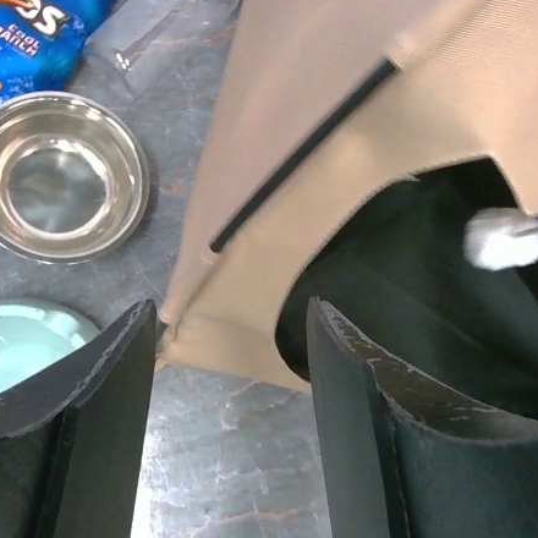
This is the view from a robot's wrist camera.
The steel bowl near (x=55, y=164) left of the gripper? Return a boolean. True
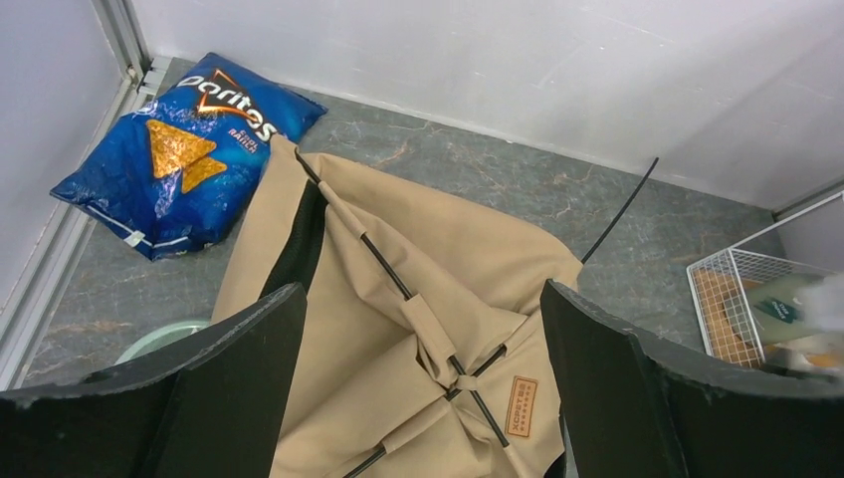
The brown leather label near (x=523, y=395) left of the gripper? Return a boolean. False
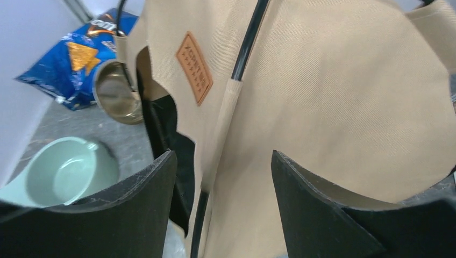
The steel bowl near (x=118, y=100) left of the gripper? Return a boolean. True
